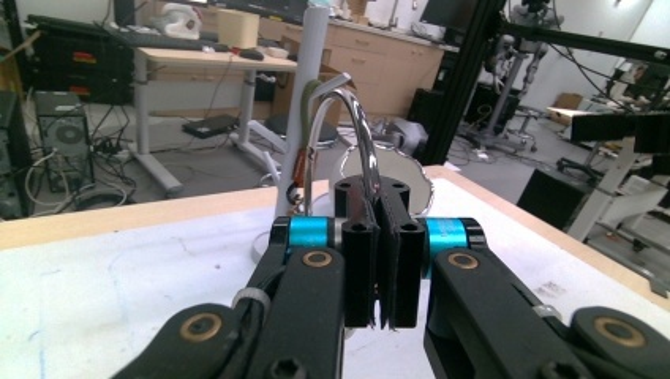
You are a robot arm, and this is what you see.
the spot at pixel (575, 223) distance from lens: 1.81 m
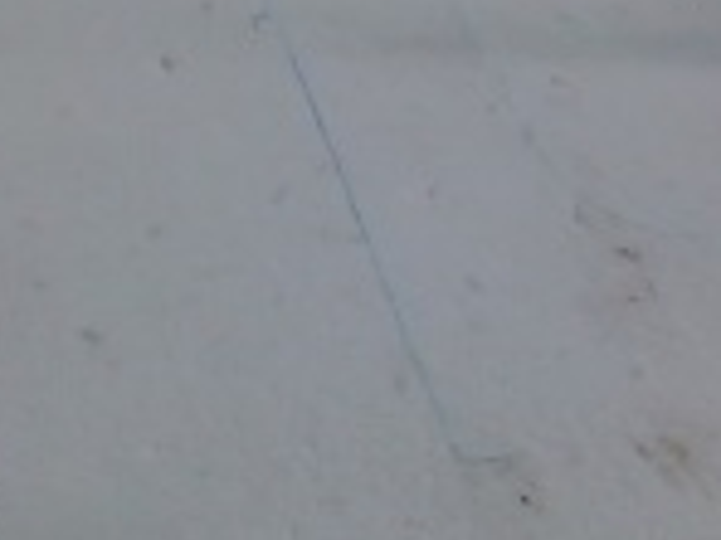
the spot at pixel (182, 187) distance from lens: 0.23 m
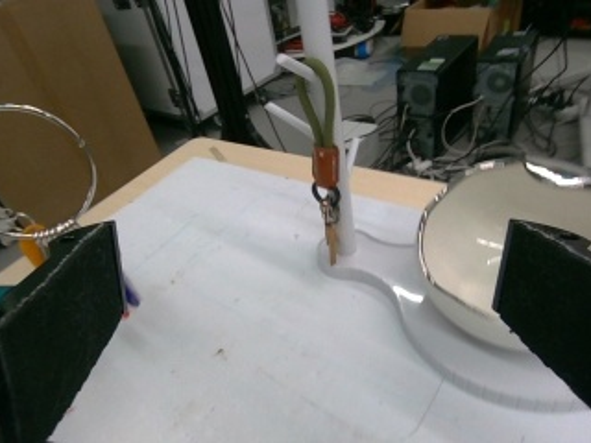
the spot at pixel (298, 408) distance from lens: 0.30 m
